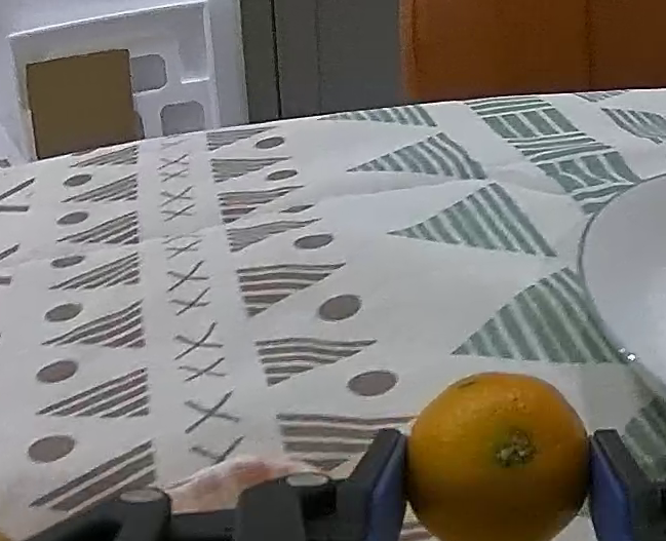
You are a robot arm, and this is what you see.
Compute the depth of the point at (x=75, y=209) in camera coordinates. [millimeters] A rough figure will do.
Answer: 431 mm
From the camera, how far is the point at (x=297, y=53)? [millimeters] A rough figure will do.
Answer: 1694 mm
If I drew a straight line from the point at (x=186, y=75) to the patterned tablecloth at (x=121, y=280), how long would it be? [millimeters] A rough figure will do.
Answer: 1388 mm
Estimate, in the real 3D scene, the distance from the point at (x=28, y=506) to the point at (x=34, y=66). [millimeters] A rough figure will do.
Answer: 1516 mm
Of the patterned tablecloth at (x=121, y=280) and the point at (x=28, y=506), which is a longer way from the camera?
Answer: The patterned tablecloth at (x=121, y=280)
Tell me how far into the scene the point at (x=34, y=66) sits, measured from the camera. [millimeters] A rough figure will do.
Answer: 1556 mm
